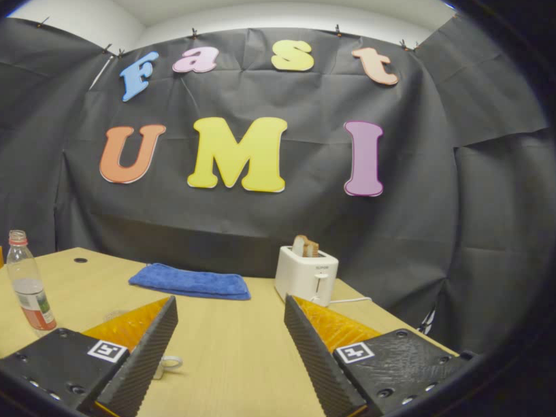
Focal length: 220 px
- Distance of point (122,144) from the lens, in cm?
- The depth is 76.4 cm.
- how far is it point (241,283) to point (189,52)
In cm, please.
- Straight line: 133.6 cm.
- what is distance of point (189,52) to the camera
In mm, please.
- 858 mm, roughly.
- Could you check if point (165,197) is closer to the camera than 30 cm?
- No.
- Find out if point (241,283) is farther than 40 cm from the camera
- Yes.
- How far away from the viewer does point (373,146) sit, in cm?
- Estimated at 71.3 cm.
